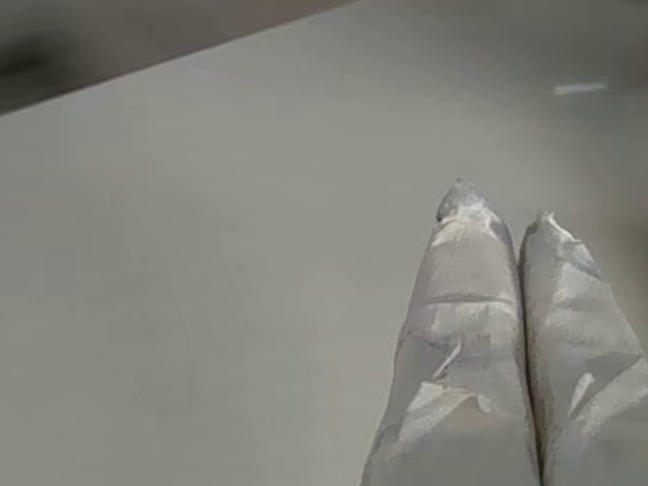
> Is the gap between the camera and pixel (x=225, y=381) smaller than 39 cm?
No.
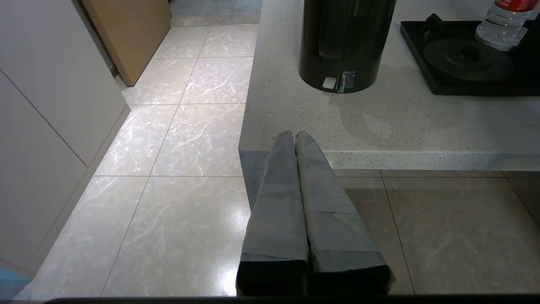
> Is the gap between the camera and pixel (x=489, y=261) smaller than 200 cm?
Yes.
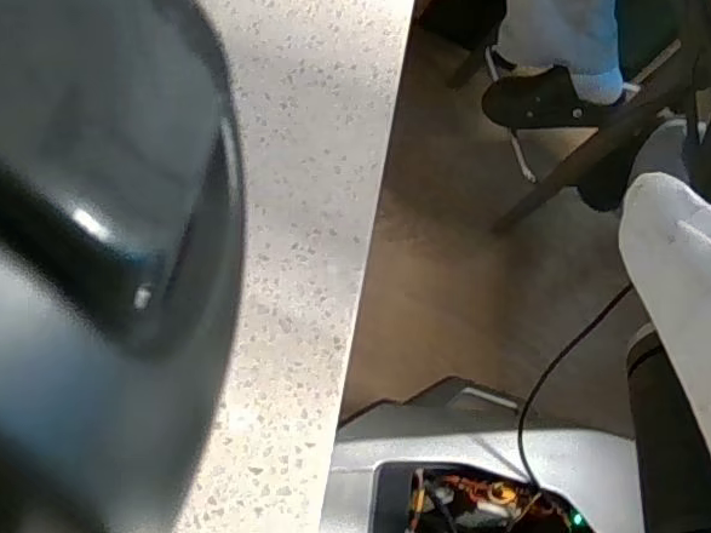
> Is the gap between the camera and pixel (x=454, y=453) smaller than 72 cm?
No.
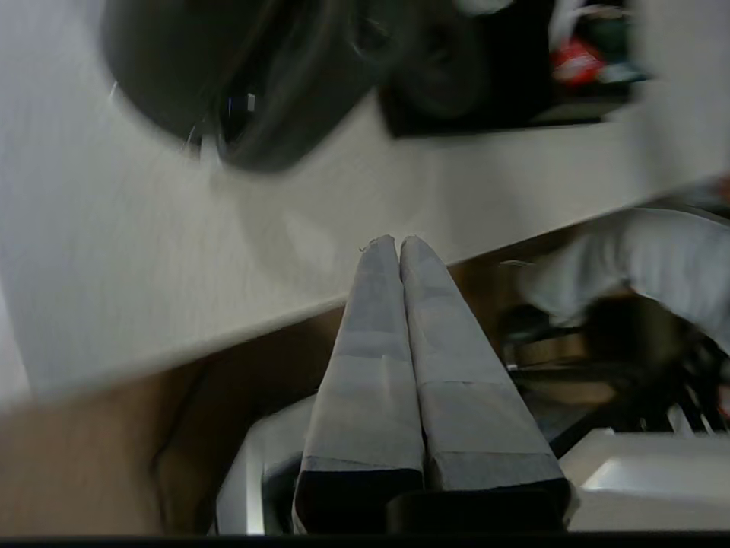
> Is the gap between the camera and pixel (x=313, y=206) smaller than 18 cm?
No.
